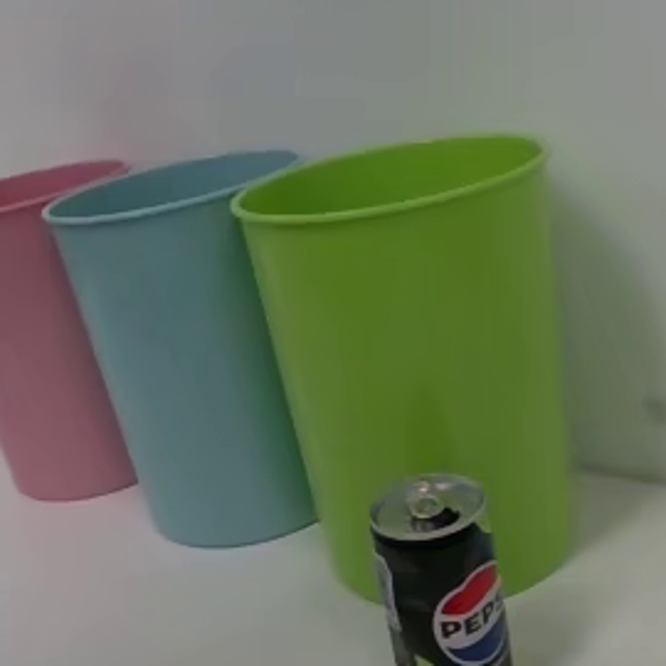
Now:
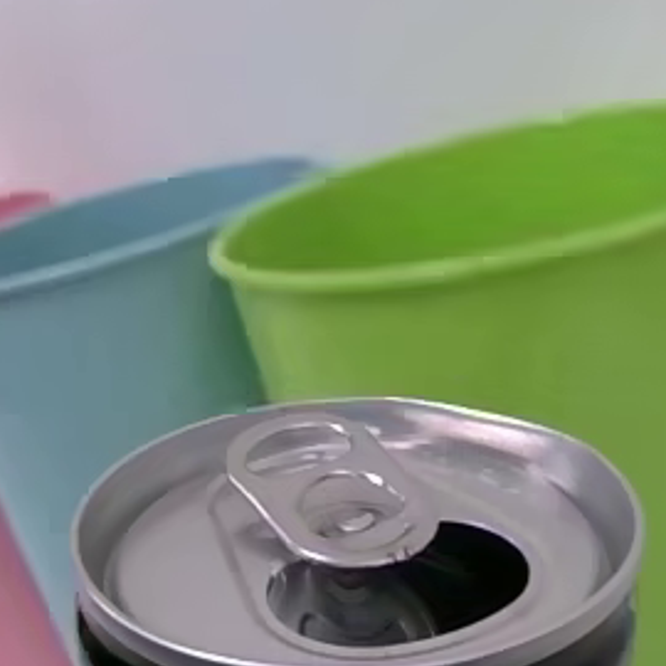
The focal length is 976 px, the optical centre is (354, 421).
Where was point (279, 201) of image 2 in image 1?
[273, 177]
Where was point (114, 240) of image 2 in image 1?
[173, 196]
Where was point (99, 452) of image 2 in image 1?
[163, 316]
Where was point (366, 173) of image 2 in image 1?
[326, 163]
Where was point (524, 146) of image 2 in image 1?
[419, 152]
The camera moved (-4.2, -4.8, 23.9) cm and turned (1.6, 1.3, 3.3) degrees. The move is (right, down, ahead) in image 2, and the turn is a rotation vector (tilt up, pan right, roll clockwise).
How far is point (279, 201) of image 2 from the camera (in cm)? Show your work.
Same point in image 1: (273, 177)
Lens distortion: small
Without the rotation = (273, 177) rotated by (-1.6, -1.3, -3.3) degrees = (238, 211)
Parallax in x = 238 - 279 = -41 px
Pixels from centre = 238 - 354 = -116 px
Depth = (focal length · move right - pixels from centre · move ahead) / parallax = (976 · (-4.2) - (-116) · 23.9) / (-41) = (-4099.2 - (-2772.4)) / (-41) = -1326.8 / (-41) = 32.4 cm
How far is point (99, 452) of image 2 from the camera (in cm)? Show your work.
Same point in image 1: (163, 316)
Lens distortion: small
Without the rotation = (163, 316) rotated by (-1.6, -1.3, -3.3) degrees = (135, 355)
Parallax in y = 355 - 452 = -97 px
Pixels from centre = 355 - 421 = -66 px
Depth = (focal length · move down - pixels from centre · move ahead) / parallax = (976 · (-4.8) - (-66) · 23.9) / (-97) = (-4684.8 - (-1577.4)) / (-97) = -3107.4 / (-97) = 32.0 cm
